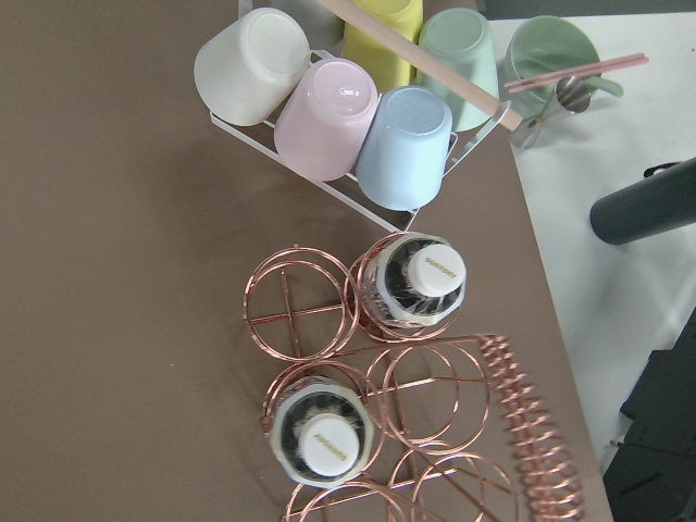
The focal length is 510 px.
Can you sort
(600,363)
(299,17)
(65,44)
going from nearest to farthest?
(299,17), (65,44), (600,363)

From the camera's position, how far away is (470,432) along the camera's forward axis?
51.3 cm

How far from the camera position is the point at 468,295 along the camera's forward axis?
53.7 cm

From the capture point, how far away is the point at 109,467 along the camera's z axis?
44.6 centimetres

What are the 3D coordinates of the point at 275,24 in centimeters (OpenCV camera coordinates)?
(-5.4, -17.6, 37.2)

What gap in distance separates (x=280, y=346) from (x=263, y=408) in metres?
0.06

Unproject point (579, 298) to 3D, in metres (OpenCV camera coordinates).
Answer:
(0.307, 0.046, 0.673)

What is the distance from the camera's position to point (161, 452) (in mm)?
456

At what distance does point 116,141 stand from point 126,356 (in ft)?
0.68

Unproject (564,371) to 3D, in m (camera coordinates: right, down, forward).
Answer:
(0.231, 0.115, 0.541)

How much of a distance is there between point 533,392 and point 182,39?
520 millimetres

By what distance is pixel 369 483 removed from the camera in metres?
0.48

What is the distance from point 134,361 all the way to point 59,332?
71mm

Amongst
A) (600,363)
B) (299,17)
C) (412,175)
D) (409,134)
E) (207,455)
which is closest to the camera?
(409,134)

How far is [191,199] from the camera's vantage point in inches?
19.70

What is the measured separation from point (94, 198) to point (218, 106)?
6.33 inches

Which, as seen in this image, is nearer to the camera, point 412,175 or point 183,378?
point 412,175

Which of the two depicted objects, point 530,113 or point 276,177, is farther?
point 530,113

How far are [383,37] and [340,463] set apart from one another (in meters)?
0.30

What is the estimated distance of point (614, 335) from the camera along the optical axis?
67.3 cm

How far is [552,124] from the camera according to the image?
707mm

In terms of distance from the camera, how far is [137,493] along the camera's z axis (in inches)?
17.59

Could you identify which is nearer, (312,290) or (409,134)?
(409,134)
